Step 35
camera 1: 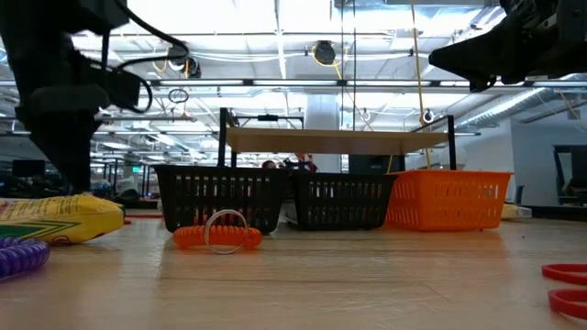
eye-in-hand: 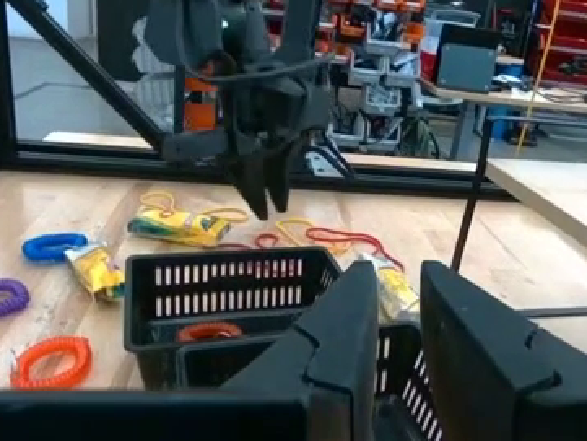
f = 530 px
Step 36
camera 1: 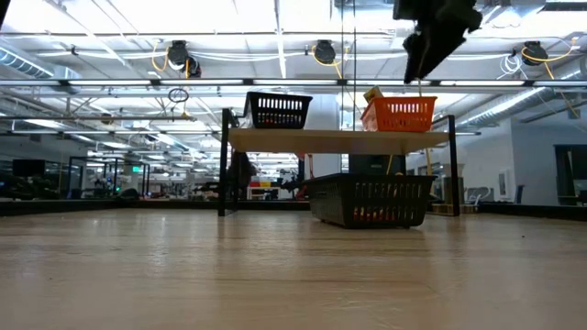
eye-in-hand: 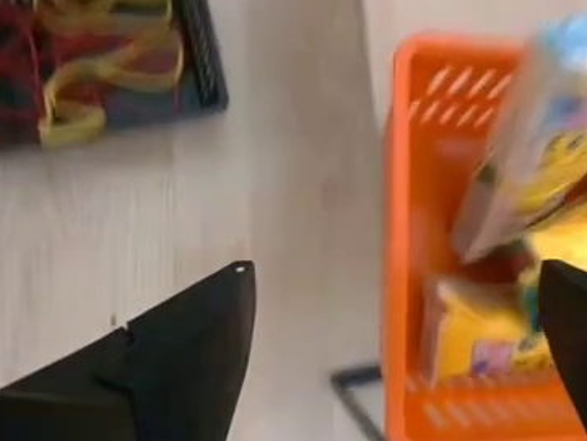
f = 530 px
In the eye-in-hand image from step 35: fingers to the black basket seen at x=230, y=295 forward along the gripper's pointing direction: 26.5cm
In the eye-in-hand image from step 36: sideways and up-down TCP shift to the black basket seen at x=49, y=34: left 18.4cm, up 3.4cm
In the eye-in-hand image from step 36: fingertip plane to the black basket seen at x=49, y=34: 22.3cm
